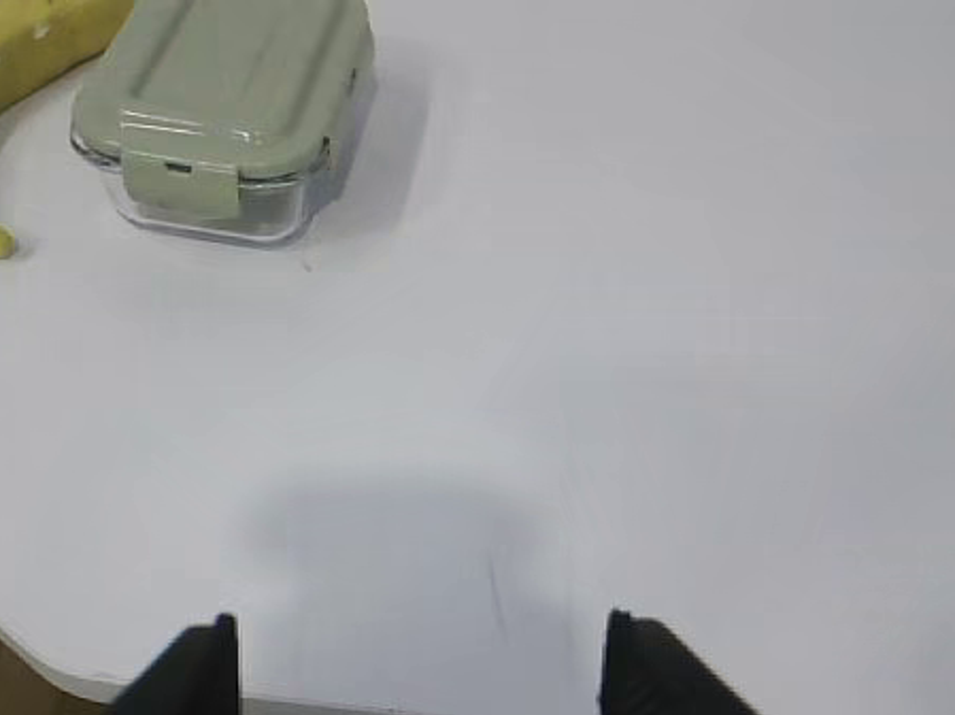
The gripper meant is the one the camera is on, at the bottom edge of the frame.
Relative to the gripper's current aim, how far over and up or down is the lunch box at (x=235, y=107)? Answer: Left: 68 millimetres / up: 32 millimetres
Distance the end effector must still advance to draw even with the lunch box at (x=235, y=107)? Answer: 355 millimetres
